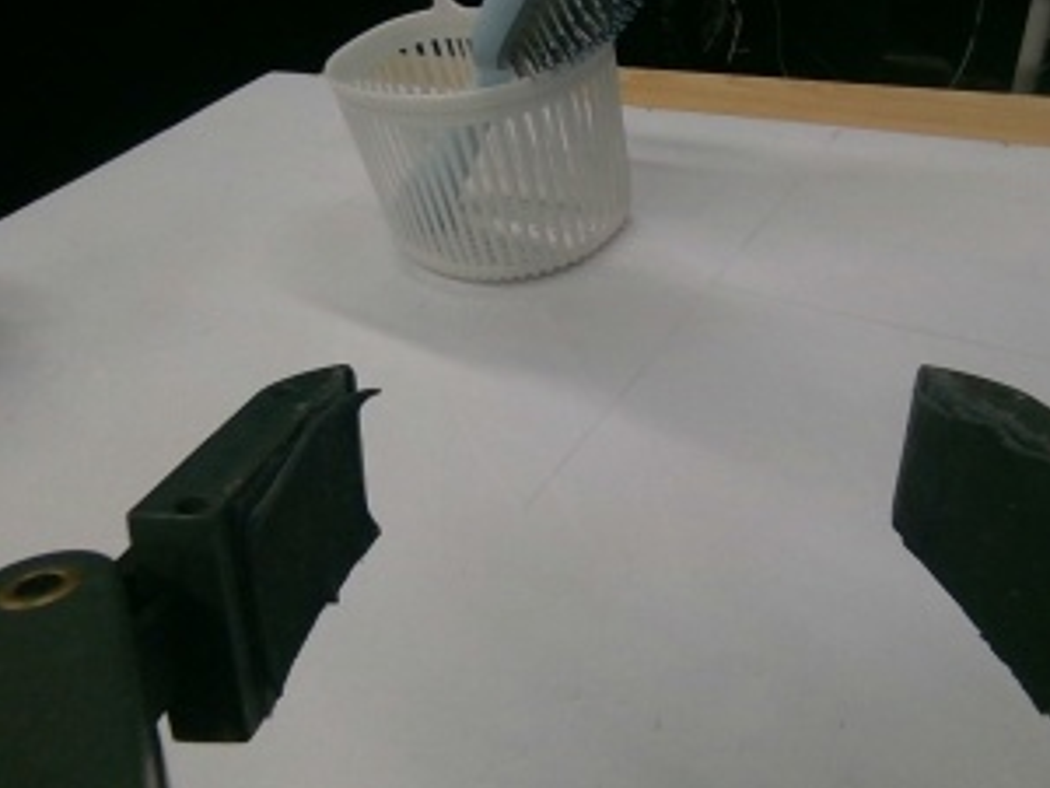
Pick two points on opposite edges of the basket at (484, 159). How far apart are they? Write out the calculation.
True size ~ 11.5 cm
Opposite edges: (370, 173), (612, 72)
Size in the image = sqrt((612 - 370)**2 + (173 - 72)**2) = 262 px
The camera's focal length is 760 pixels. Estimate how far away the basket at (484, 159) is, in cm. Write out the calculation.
Distance from the camera = focal length * true size / size in the image = 760 * 11.5 / 262 = 33.4 cm
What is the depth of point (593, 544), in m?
0.240
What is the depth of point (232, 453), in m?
0.076
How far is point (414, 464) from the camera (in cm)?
28.1
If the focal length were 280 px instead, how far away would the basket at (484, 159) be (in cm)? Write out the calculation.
Distance from the camera = focal length * true size / size in the image = 280 * 11.5 / 262 = 12.3 cm
